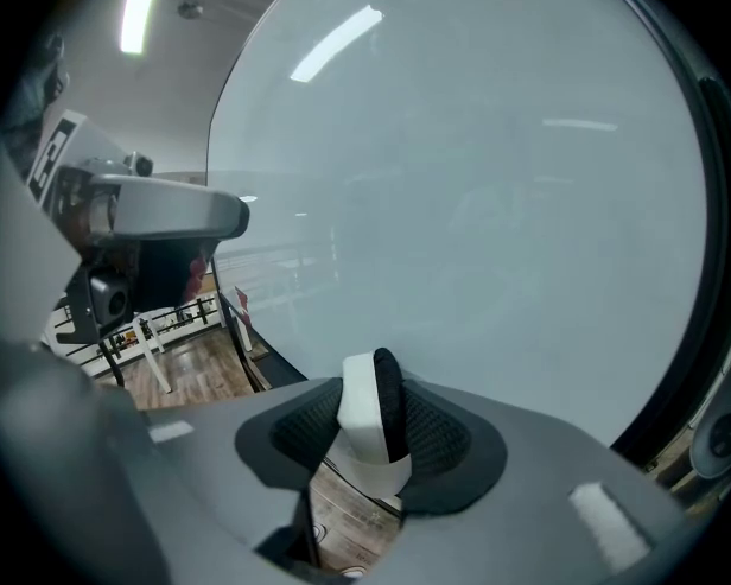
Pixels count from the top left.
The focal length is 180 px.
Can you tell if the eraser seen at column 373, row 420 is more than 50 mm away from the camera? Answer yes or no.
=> yes
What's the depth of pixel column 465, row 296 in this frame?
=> 91 mm
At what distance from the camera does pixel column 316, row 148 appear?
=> 135 mm
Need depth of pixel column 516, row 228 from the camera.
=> 66 mm
